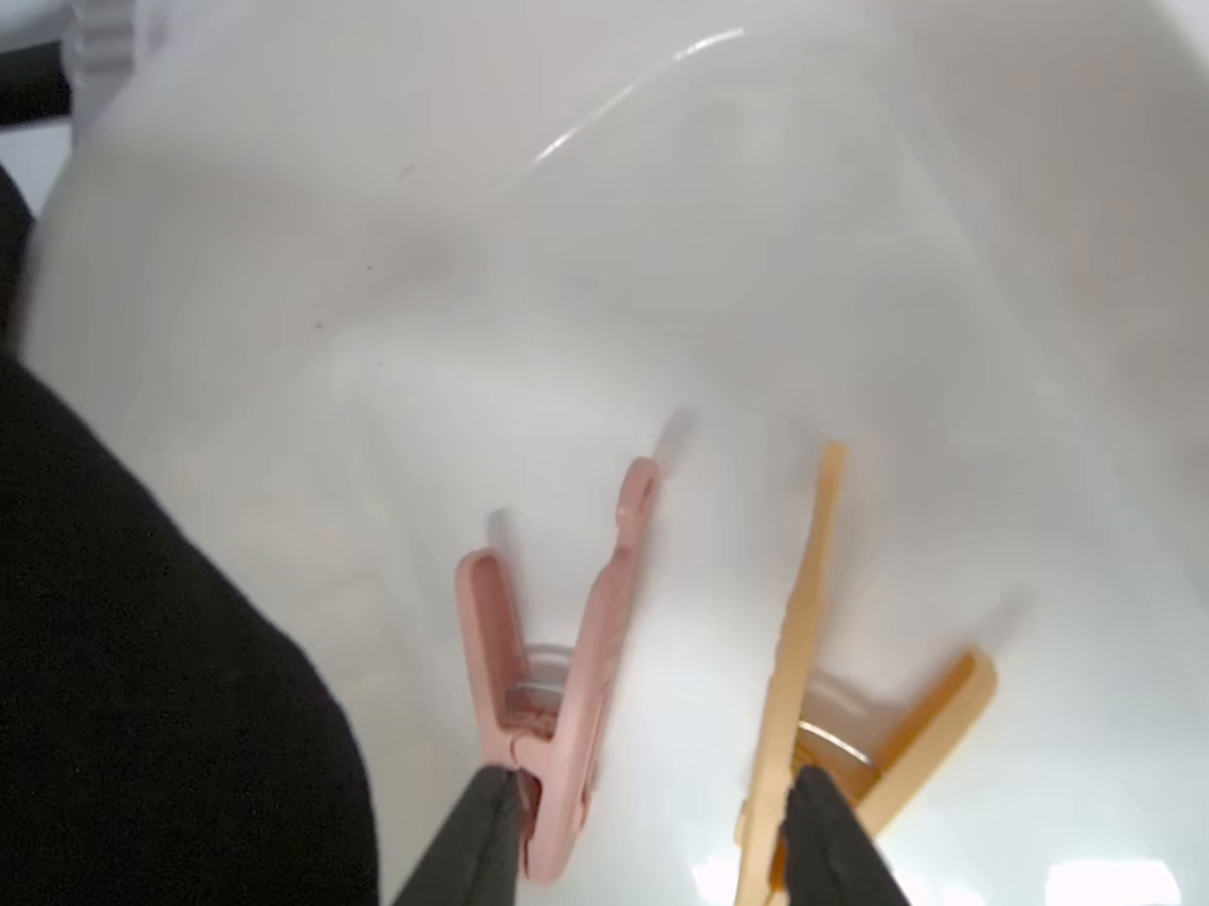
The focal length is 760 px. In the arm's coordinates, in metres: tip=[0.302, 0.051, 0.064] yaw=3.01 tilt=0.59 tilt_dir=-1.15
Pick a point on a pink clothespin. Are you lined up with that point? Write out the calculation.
Pink clothespin: pixel (539, 739)
Spot straight below the gripper: (738, 688)
Offset right in the image ≈ -0.038 m
Offset up in the image ≈ -0.012 m
Image right, in the arm's axes = (cos(yaw), sin(yaw)) = (cos(3.01), sin(3.01)) = (-0.991, 0.131)
Image up, in the arm's axes = (-sin(yaw), cos(yaw)) = (-0.131, -0.991)
Move = offset right × image right + offset up × image up = -0.038 × (-0.991, 0.131) + (-0.012) × (-0.131, -0.991) = (0.039, 0.007) m
Goal = tip + move = (0.302, 0.051) + (0.039, 0.007) = (0.341, 0.058) m
Distance to move = √(0.039² + 0.007²) = 0.040 m
Lined up (within 0.02 m)? 0.040 ≥ 0.02, so no
